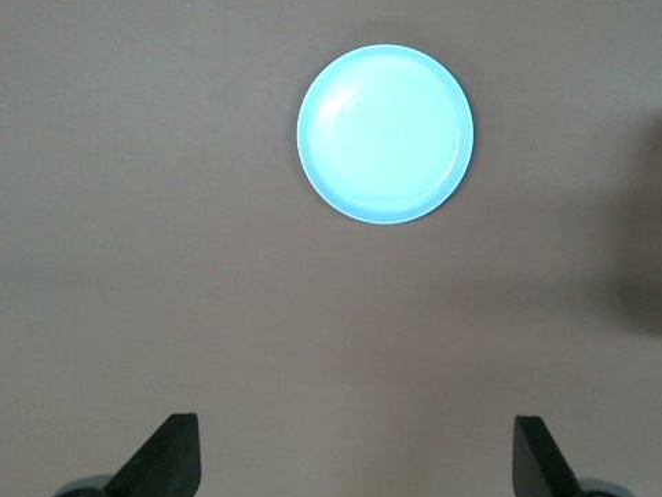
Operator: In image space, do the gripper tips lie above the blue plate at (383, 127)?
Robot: No.
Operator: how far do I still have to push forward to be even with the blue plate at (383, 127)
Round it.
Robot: 42 cm.
